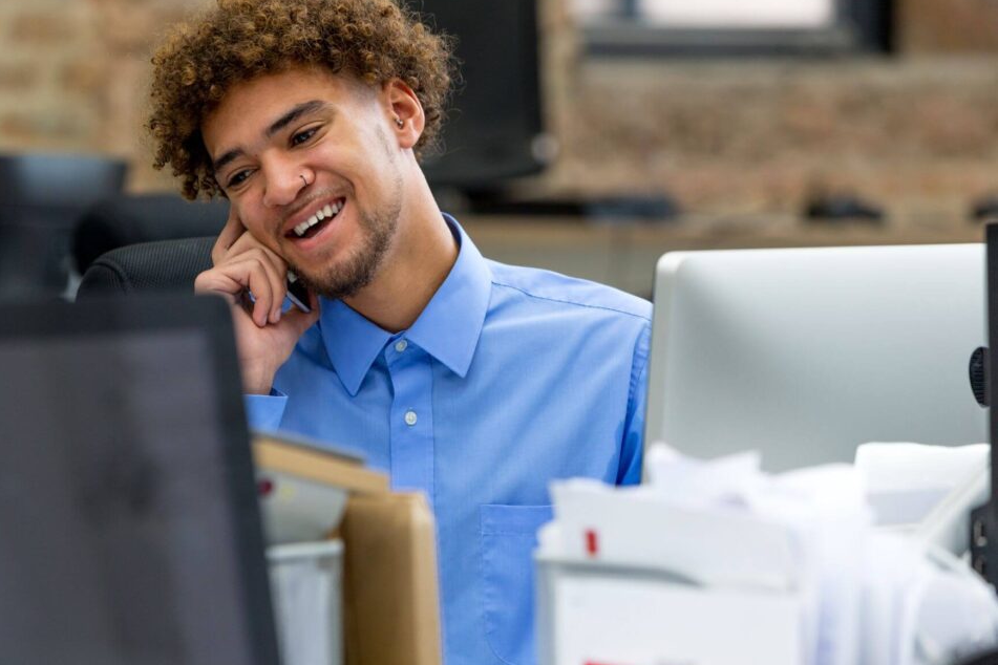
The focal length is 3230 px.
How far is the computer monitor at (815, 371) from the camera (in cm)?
232.8
